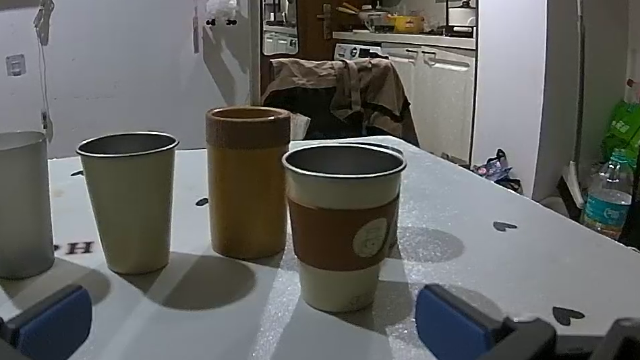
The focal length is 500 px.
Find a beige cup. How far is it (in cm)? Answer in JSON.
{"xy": [131, 199], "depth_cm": 36.8}
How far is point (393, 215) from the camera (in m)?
0.319
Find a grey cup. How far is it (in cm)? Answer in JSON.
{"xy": [15, 202], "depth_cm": 35.5}
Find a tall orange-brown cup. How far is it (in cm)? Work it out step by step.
Pixel: (248, 183)
Opposite edges: (248, 106), (248, 260)
Size in pixels = 260 - 106 = 154 px
Physical size ≈ 13.2 cm
Depth = focal length * physical size / size in pixels = 500 * 13.2 / 154 = 42.9 cm
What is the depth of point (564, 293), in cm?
32.8
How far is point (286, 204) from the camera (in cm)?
42.6
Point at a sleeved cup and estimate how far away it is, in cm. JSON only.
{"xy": [344, 225], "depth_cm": 30.4}
